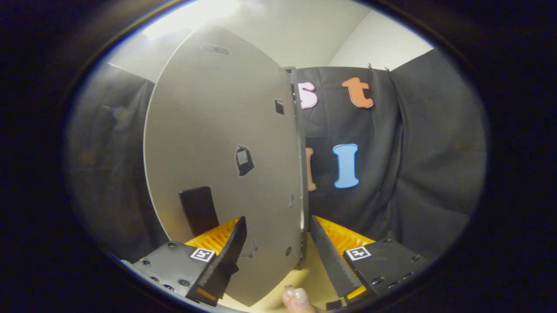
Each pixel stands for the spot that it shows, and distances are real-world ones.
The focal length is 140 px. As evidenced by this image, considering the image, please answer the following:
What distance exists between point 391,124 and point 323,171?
547 mm

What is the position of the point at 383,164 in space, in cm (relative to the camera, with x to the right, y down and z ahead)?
(59.2, 1.9, 68.4)

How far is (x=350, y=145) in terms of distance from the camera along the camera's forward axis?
0.75 meters

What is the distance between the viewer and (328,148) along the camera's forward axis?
78.5 centimetres

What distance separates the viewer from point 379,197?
2.392 feet

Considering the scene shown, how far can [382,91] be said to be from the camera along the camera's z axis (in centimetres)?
61.5

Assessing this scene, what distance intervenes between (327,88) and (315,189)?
28.25 inches

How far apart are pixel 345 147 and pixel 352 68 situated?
2.090ft

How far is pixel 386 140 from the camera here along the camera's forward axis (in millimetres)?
659

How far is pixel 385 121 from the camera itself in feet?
2.12

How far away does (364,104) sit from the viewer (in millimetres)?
676

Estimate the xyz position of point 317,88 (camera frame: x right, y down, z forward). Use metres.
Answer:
(0.215, -0.519, 0.749)

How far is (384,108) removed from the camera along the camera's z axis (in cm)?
63.5

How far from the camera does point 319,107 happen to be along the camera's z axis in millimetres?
765

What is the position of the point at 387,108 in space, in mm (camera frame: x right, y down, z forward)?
(628, -370, 626)

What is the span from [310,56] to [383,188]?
1.80m

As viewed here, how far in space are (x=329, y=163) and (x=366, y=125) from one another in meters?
0.34

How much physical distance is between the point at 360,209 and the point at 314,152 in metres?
0.52
